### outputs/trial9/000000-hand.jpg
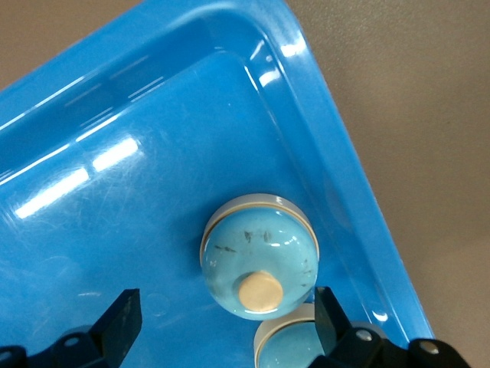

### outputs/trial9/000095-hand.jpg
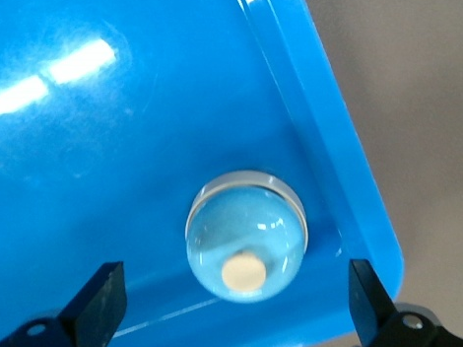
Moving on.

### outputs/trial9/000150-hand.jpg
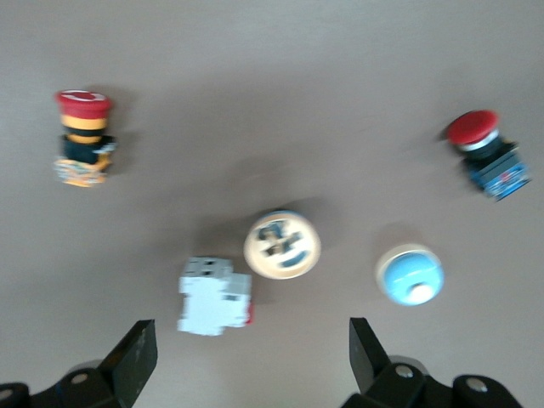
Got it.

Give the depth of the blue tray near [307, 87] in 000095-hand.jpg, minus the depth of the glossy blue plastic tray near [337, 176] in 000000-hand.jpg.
2.9 centimeters
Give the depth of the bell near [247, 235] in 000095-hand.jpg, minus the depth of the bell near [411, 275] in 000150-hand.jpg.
-15.2 centimeters
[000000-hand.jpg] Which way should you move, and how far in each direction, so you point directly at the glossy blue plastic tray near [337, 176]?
right 5.0 centimeters / up 6.7 centimeters
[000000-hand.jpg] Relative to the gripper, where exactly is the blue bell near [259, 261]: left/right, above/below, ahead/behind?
right 1.6 centimeters / up 2.9 centimeters / back 2.8 centimeters
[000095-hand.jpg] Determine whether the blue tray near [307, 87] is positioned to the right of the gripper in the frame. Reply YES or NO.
YES
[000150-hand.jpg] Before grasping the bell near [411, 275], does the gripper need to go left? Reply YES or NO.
NO
